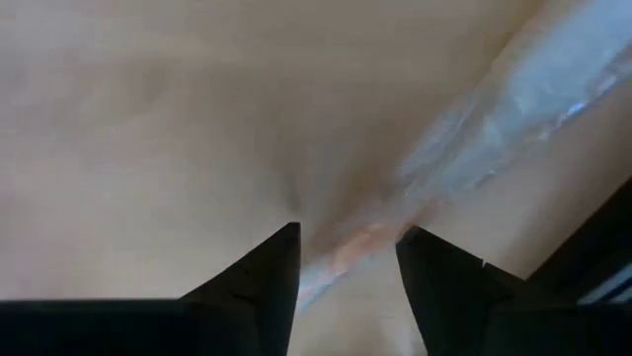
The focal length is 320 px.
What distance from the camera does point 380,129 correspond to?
3.91 inches

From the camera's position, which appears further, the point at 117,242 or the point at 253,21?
the point at 117,242

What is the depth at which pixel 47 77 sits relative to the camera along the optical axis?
85mm

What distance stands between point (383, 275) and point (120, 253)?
0.12m

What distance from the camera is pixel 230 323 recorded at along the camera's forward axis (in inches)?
1.78

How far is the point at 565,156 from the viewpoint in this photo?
4.35 inches

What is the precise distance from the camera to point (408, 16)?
76 mm

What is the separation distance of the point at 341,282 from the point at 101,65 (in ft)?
0.44

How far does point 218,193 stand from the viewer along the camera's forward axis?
118 millimetres

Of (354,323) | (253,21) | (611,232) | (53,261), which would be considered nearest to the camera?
(253,21)

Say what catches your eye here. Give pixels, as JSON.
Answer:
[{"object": "clear-wrapped toothbrush", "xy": [464, 148]}]

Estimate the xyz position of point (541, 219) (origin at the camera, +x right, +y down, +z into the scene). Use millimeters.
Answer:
(94, 16, 132)

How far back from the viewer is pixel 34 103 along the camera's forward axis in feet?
0.30

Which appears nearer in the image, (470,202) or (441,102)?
(441,102)

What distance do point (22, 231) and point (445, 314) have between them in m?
0.16

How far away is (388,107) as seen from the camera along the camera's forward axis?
94 mm

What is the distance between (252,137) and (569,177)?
11.7 cm

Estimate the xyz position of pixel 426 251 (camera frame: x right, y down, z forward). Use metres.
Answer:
(0.028, 0.019, 0.083)
